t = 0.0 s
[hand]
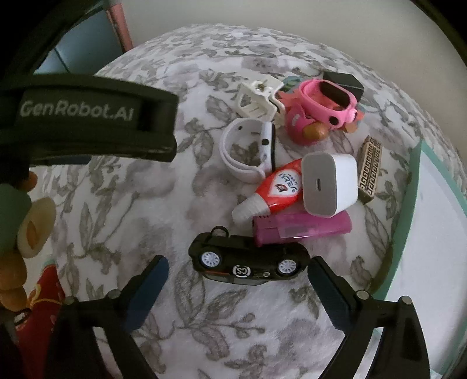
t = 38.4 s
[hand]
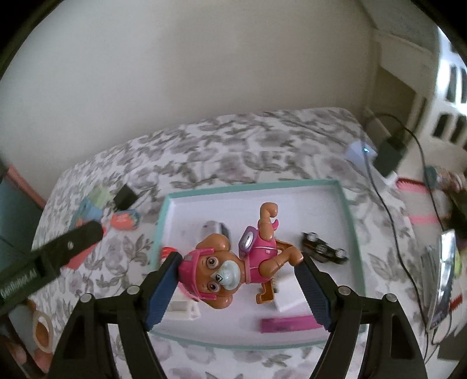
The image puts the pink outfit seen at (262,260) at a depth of 0.105 m.
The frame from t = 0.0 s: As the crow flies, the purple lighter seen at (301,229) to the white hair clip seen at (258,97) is 0.117 m.
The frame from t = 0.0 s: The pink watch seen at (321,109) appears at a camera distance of 0.117 m.
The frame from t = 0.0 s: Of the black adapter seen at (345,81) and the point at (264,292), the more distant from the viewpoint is the black adapter seen at (345,81).
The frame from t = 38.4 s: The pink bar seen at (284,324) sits 0.183 m from the camera.
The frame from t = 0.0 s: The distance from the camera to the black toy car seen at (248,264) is 0.099 m.
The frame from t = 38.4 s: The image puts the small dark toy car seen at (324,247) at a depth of 0.204 m.
